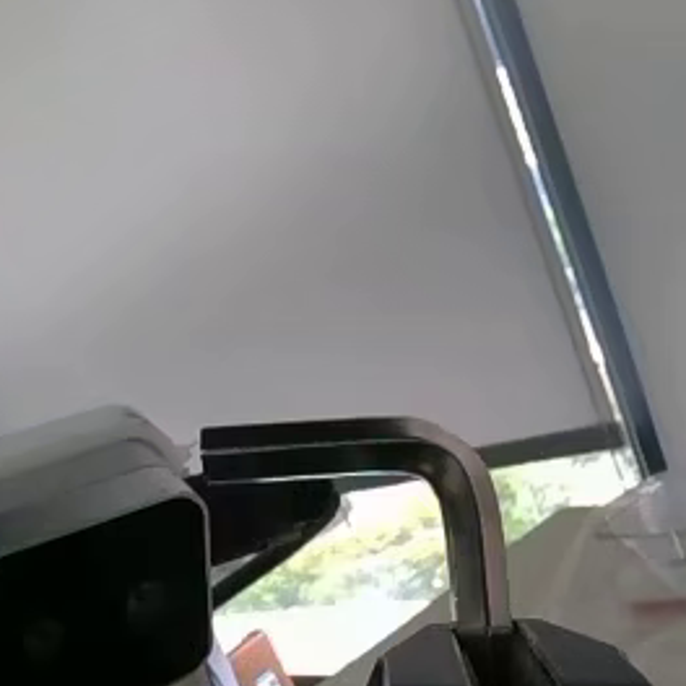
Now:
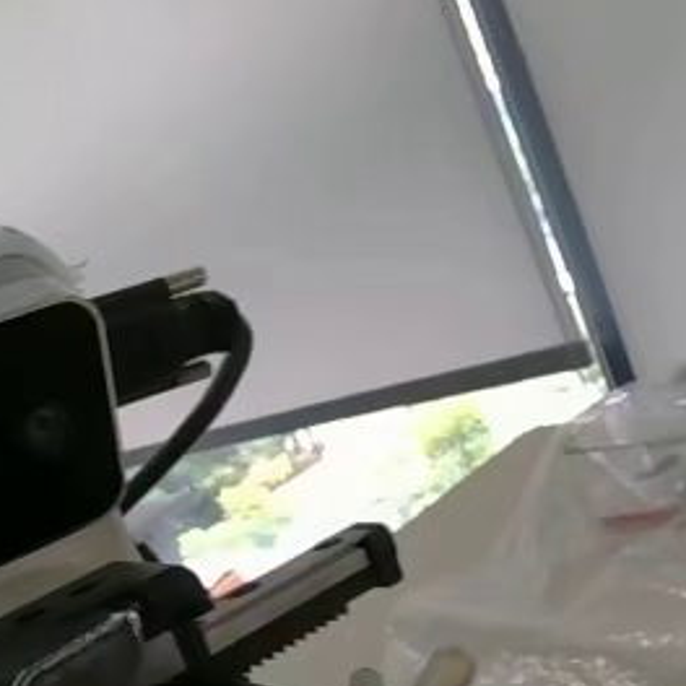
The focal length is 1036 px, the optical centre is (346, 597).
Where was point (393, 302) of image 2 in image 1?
[430, 378]
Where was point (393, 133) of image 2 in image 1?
[437, 217]
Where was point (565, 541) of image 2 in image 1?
[596, 625]
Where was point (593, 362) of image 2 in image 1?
[626, 444]
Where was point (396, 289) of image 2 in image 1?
[434, 365]
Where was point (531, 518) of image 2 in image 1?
[563, 600]
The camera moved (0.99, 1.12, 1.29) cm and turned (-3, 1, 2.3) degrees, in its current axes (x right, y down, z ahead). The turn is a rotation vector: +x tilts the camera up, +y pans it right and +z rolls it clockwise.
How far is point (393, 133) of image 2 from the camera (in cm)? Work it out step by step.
Match in image 1: (437, 217)
Lens distortion: small
With the camera's turn undone = (437, 217) rotated by (3, -1, -2.3) degrees = (404, 152)
Disparity in y = 152 - 133 = 19 px
Pixels from centre = 152 - 597 = -445 px
Depth = (focal length * move down - pixels from centre * move ahead) / disparity = (1036 * 1.12 - (-445) * 1.29) / 19 = (1160.32 - (-574.05)) / 19 = 1734.37 / 19 = 91.3 cm
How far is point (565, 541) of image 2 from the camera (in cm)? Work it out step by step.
Match in image 1: (596, 625)
Lens distortion: small
With the camera's turn undone = (596, 625) rotated by (3, -1, -2.3) degrees = (577, 561)
Disparity in y = 561 - 541 = 20 px
Pixels from centre = 561 - 597 = -36 px
Depth = (focal length * move down - pixels from centre * move ahead) / disparity = (1036 * 1.12 - (-36) * 1.29) / 20 = (1160.32 - (-46.44)) / 20 = 1206.76 / 20 = 60.3 cm
